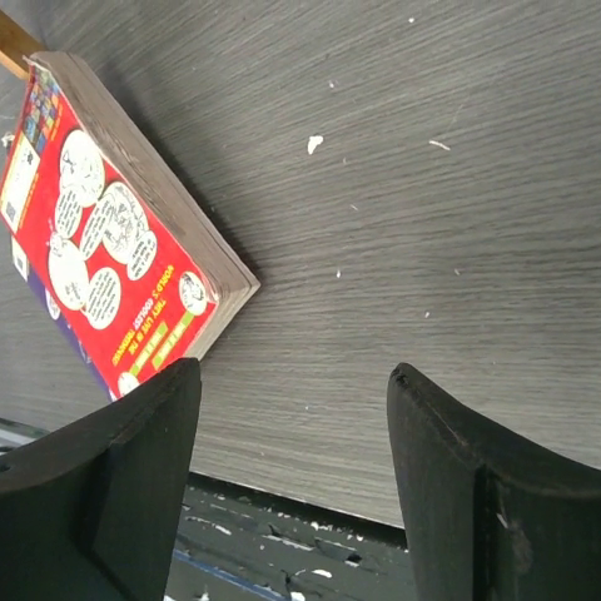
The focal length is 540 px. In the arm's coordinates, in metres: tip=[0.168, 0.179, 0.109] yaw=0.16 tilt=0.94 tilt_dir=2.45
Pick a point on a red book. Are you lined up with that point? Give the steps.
Red book: pixel (150, 287)
Going straight down, the gripper lands at: (459, 309)
Error right in the image ≈ -0.161 m
Error up in the image ≈ -0.005 m, ignoring height (the point only appears above the landing spot because of the viewpoint)
Image right, in the arm's axes = (cos(yaw), sin(yaw)) = (cos(0.16), sin(0.16)) = (0.987, 0.159)
Image up, in the arm's axes = (-sin(yaw), cos(yaw)) = (-0.159, 0.987)
Move = error right * image right + error up * image up = -0.161 * (0.987, 0.159) + (-0.005) * (-0.159, 0.987) = (-0.158, -0.031) m
New position = tip + move = (0.168, 0.179) + (-0.158, -0.031) = (0.010, 0.148) m
Length of the move = sqrt((-0.158)^2 + (-0.031)^2) = 0.161 m
Lined up (within 0.02 m)? 0.161 >= 0.02, so no
